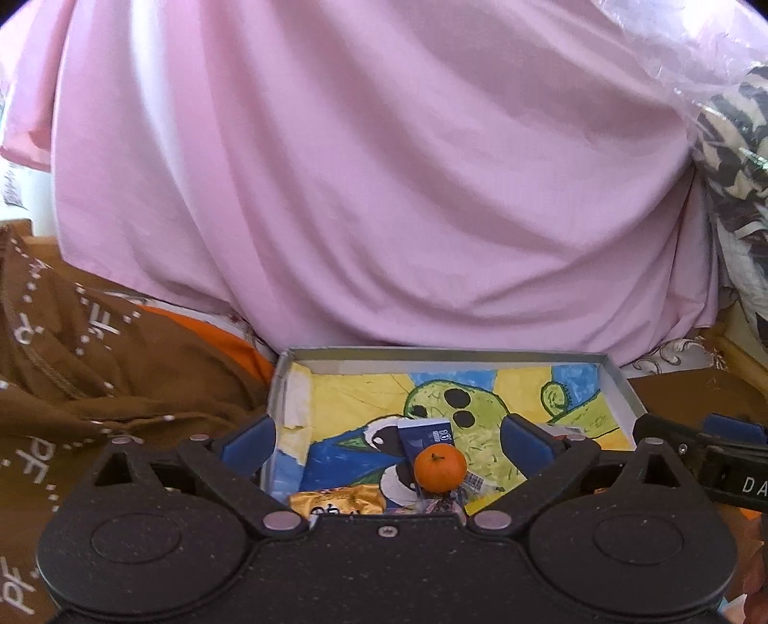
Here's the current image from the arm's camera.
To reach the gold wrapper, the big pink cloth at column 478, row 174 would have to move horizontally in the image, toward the left.
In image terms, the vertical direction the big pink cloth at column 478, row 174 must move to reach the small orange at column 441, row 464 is down.
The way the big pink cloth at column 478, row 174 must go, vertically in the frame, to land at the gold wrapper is down.
